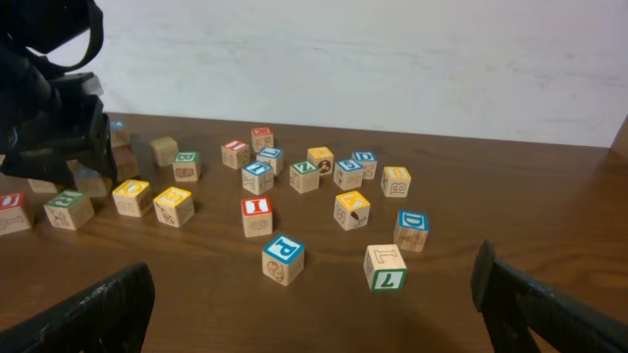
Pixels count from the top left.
the point at (532, 22) z-depth (inches): 20.1
est. distance the point at (327, 83) to the point at (246, 266) (inches): 14.9
the point at (249, 91) z-depth (inches): 23.3
camera-to-point at (327, 83) distance (inches): 22.8
distance camera to the point at (379, 146) (inches): 22.1
depth of the point at (123, 43) (inches): 21.9
the point at (30, 242) to the point at (249, 91) straight line (inches): 15.4
